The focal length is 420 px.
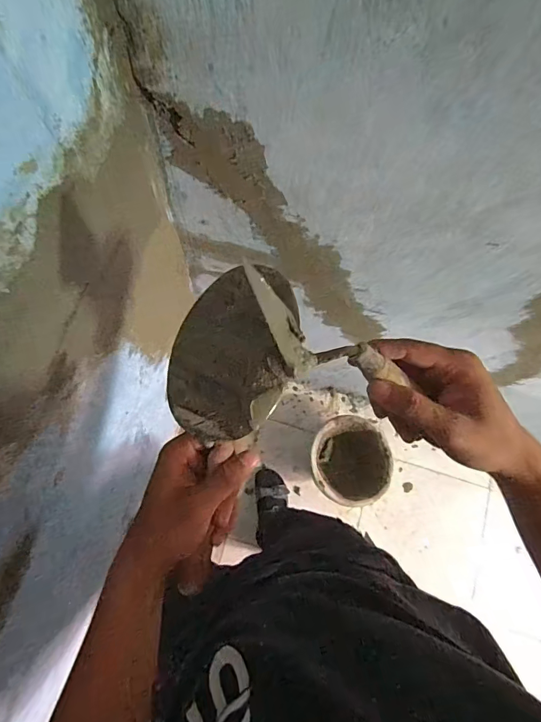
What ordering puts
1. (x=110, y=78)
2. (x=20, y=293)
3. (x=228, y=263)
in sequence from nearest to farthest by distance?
1. (x=20, y=293)
2. (x=110, y=78)
3. (x=228, y=263)

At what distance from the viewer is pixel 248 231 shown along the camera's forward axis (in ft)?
1.996

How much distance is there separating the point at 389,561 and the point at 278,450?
0.921m

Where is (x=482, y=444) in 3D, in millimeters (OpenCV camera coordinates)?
(157, 61, 329)

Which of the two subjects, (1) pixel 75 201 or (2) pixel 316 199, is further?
(2) pixel 316 199

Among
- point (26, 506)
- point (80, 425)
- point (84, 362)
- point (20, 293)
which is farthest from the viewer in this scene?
point (80, 425)

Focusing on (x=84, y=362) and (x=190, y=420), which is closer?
(x=190, y=420)

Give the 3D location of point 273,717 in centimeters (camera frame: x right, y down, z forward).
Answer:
(0.1, 25.3, 31.7)

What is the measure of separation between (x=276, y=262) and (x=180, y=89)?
1.041 ft

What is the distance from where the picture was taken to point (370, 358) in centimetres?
32.7

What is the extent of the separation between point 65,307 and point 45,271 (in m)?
0.056

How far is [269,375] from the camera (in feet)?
1.146

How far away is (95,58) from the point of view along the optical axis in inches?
12.29

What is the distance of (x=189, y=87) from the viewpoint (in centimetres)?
37.7

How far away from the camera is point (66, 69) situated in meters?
0.284

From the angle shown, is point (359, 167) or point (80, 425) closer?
point (359, 167)

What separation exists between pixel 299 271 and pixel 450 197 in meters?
0.289

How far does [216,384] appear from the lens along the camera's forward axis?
35.8cm

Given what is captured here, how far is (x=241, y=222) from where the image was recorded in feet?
1.939

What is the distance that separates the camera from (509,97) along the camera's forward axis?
1.057 feet

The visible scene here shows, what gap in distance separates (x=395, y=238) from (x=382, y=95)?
21.5 centimetres

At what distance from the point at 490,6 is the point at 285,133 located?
0.190 m

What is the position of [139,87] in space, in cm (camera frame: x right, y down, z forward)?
(-12.6, -26.3, 38.5)
